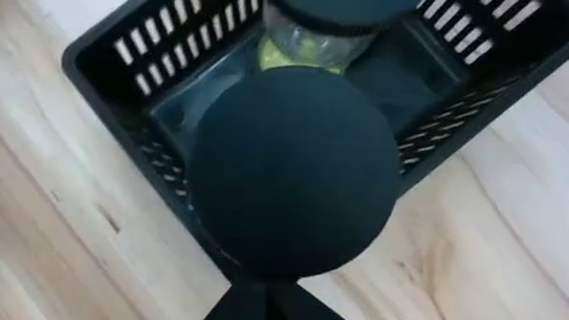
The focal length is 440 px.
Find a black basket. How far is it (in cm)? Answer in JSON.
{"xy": [501, 22], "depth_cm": 17.3}
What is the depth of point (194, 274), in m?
0.197
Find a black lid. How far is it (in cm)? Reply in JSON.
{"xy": [294, 167], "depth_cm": 9.1}
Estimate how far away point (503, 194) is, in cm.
19.7
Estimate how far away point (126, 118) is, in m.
0.168
